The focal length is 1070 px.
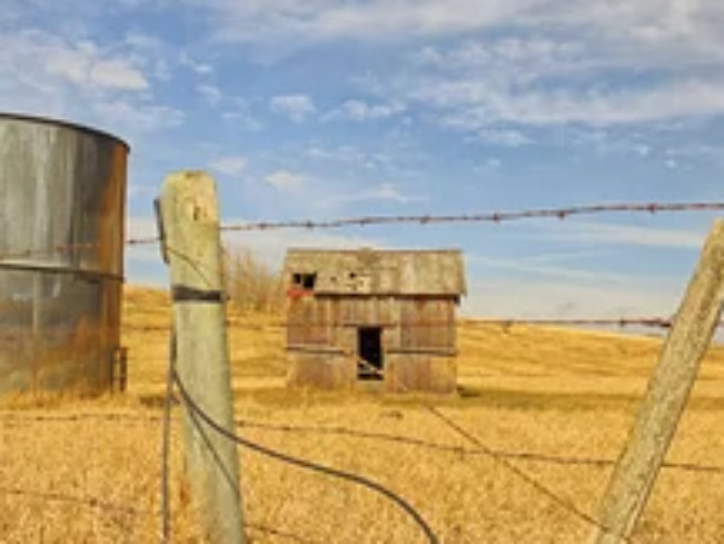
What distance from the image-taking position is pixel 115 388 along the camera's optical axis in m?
19.2

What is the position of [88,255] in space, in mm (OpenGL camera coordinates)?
(-4582, 261, -18026)

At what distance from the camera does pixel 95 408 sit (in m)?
16.3

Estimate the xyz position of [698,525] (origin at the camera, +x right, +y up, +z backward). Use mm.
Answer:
(2210, -1669, -6952)

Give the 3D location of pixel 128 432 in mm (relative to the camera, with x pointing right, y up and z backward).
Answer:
(-2424, -1675, -11135)

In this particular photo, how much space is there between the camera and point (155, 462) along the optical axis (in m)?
7.83

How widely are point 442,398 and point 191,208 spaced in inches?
923

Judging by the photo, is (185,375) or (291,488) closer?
(185,375)

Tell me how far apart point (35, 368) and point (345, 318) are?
11859 millimetres

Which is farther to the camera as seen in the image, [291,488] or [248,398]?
[248,398]

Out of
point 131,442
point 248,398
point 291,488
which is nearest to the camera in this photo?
point 291,488

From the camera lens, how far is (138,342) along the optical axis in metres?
43.7

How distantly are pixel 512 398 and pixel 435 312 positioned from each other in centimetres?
373

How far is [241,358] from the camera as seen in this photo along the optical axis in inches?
1592

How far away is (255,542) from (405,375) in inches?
883

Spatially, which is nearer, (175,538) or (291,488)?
(175,538)

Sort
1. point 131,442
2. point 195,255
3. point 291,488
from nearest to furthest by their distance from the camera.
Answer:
1. point 195,255
2. point 291,488
3. point 131,442

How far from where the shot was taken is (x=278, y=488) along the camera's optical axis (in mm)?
7374

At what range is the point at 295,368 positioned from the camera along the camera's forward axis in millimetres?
28371

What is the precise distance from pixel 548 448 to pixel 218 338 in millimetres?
9717

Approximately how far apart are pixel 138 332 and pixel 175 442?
125ft

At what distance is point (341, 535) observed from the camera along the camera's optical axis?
19.6 ft

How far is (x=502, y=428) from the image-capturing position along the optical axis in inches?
624
